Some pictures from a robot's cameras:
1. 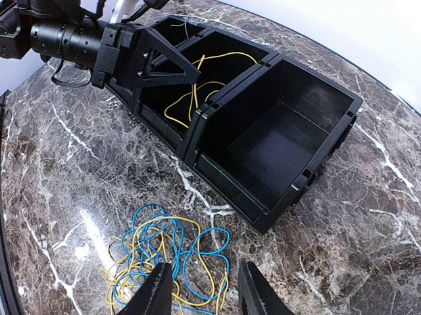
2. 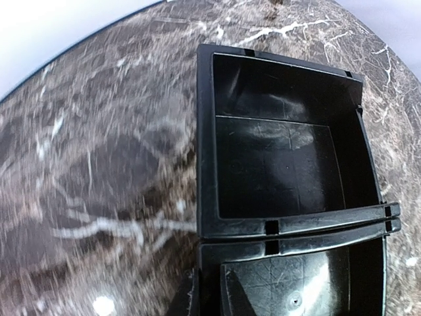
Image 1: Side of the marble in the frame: left.
